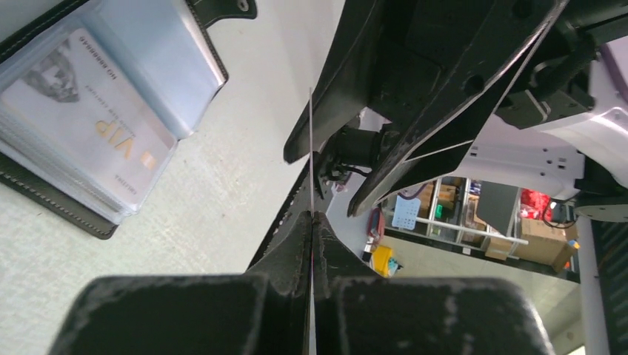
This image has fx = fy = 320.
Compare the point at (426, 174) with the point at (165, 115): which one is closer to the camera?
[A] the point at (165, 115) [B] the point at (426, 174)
[B]
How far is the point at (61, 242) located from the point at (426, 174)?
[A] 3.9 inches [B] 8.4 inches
[B]
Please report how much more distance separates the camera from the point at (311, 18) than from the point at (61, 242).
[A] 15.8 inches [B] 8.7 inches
[B]
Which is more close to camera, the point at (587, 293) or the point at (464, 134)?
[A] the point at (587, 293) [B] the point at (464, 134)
[B]
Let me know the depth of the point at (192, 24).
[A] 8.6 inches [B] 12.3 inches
[A]
